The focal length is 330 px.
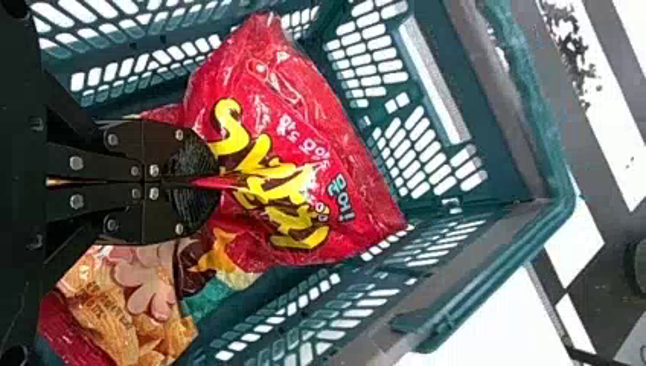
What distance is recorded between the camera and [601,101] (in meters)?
1.835

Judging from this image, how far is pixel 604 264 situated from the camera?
1.661 m

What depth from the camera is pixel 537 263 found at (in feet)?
4.806

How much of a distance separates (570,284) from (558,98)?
92.7cm

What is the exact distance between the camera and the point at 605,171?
1767 mm

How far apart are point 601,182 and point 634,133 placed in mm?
495

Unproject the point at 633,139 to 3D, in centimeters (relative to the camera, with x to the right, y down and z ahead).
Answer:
(181.2, -24.5, 191.6)

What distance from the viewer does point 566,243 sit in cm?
156.5

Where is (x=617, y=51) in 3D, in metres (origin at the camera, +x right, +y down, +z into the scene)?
(1.770, -0.784, 1.971)

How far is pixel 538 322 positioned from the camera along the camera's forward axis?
0.375 metres

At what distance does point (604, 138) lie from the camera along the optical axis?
1.802 m

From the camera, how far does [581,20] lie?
1863mm

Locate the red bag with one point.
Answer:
[346,183]

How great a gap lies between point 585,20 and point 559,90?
1.836 feet
